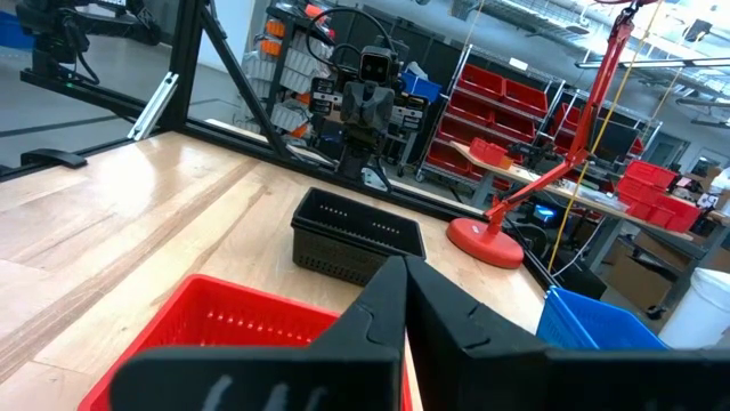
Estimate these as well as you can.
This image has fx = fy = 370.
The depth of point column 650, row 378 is 35 millimetres.
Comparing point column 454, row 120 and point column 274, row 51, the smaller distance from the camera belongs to point column 274, row 51.
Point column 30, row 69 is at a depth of 676 millimetres.
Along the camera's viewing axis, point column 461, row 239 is 656 millimetres out.
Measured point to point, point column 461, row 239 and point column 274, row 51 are 2222 millimetres apart.
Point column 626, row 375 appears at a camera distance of 35 millimetres.
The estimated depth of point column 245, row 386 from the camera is 36 millimetres.
